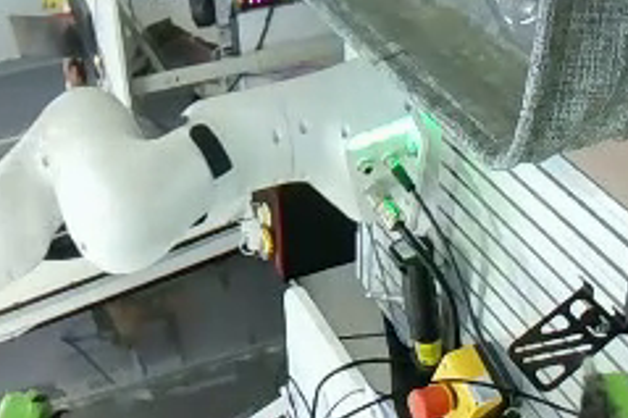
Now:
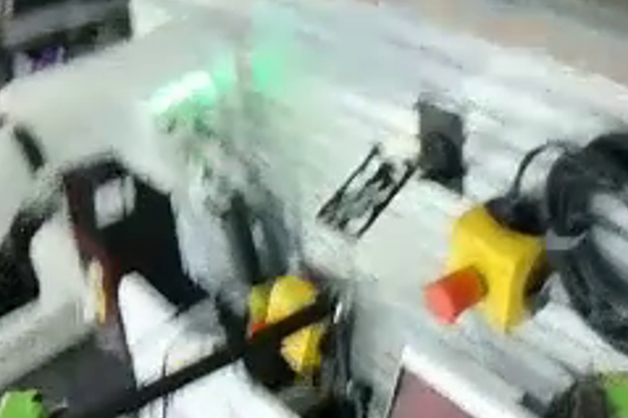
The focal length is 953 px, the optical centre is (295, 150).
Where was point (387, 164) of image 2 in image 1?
[592, 312]
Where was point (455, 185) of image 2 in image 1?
out of view
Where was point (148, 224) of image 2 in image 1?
hidden
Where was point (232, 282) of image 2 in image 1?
[403, 327]
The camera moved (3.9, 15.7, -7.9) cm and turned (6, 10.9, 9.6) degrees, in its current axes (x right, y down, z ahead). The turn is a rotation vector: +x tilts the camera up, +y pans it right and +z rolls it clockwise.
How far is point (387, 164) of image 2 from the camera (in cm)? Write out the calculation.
Match in image 1: (592, 312)
Lens distortion: too large to triangulate
Estimated depth ≈ 79.7 cm
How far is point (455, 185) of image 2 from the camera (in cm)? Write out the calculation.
Match in image 1: out of view, so can't triangulate
Estimated depth ≈ 82.6 cm
